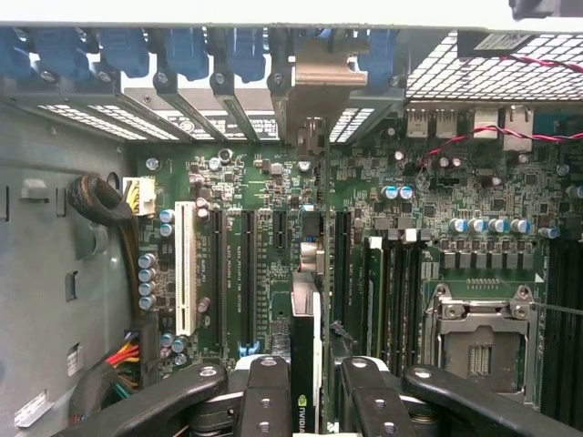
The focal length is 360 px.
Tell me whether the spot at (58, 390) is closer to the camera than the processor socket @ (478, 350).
Yes.
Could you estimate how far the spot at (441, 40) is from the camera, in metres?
0.125 metres.
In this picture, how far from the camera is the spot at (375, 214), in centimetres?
23.7 centimetres.
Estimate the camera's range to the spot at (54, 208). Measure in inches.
6.6 inches.
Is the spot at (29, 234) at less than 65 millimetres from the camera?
No.
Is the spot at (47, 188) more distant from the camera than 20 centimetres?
No.
